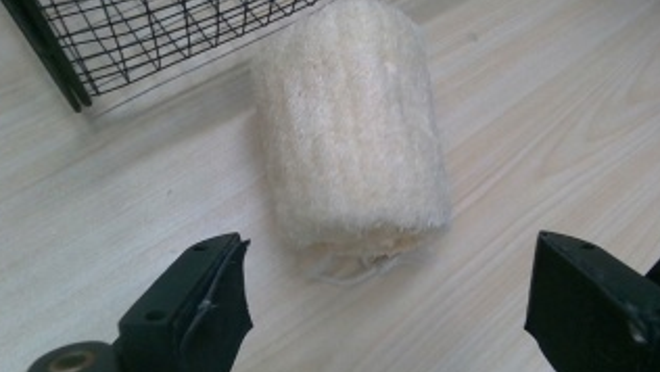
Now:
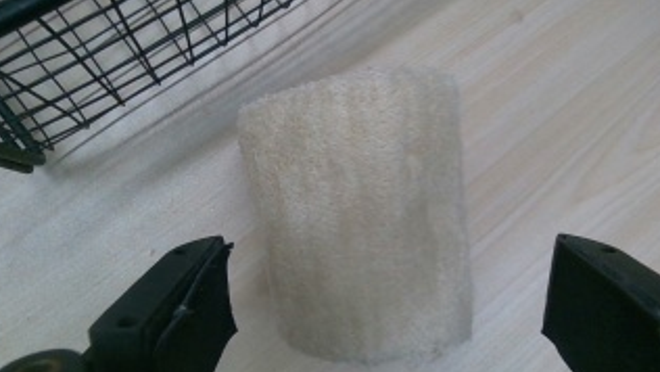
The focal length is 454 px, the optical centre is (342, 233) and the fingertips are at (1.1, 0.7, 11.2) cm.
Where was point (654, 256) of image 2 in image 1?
[620, 227]
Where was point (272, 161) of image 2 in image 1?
[279, 73]
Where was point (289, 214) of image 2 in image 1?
[292, 109]
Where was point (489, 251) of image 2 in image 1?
[468, 212]
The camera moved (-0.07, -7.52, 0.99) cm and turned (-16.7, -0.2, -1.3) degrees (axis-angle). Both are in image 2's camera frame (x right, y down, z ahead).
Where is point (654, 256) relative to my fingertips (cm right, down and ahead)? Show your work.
In image 1: (620, 227)
Lens distortion: small
Corrected for the turn = (620, 227) rotated by (16.7, 0.2, 1.3) degrees = (637, 97)
Disparity in y = 97 - 256 = -159 px
Pixels from centre = 97 - 233 = -136 px
Depth = (focal length * move down - pixels from centre * move ahead) / disparity = (454 * (-7.52) - (-136) * 0.99) / (-159) = (-3414.08 - (-134.64)) / (-159) = -3279.44 / (-159) = 20.6 cm
Right of the camera = (x - centre x) * depth / focal length = (654 - 342) * 20.6 / 454 = 14.2 cm
Down from the camera = (y - centre y) * depth / focal length = (256 - 233) * 20.6 / 454 = 1.0 cm
Offset = (right, down, depth) - fingertips = (14.2, 1.0, 20.6) - (1.1, 0.7, 11.2) = (13.1, 0.3, 9.4) cm
Would the fingertips close on that exact spot? no
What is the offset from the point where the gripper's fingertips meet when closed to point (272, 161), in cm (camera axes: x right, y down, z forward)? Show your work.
In image 1: (279, 73)
Lens distortion: small
Corrected for the turn = (279, 73) rotated by (16.7, 0.2, 1.3) degrees = (276, -100)
Disparity in y = -100 - 161 = -261 px
Pixels from centre = -100 - 233 = -333 px
Depth = (focal length * move down - pixels from centre * move ahead) / disparity = (454 * (-7.52) - (-333) * 0.99) / (-261) = (-3414.08 - (-329.67)) / (-261) = -3084.41 / (-261) = 11.8 cm
Right of the camera = (x - centre x) * depth / focal length = (272 - 342) * 11.8 / 454 = -1.8 cm
Down from the camera = (y - centre y) * depth / focal length = (161 - 233) * 11.8 / 454 = -1.9 cm
Offset = (right, down, depth) - fingertips = (-1.8, -1.9, 11.8) - (1.1, 0.7, 11.2) = (-2.9, -2.6, 0.6) cm
Would the fingertips close on that exact spot? no
